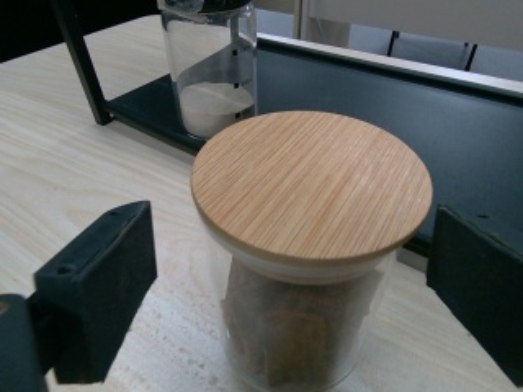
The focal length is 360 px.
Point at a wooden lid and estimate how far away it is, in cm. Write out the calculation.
Location: (312, 183)
Endpoints: (192, 188), (430, 188)
Span in pixels = 430 - 192 = 238 px
True span ≈ 6.5 cm
Depth = focal length · true span / span in pixels = 360 · 6.5 / 238 = 9.8 cm
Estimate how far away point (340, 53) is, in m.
0.409
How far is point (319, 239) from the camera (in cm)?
8.2
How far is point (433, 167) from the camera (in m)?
0.230
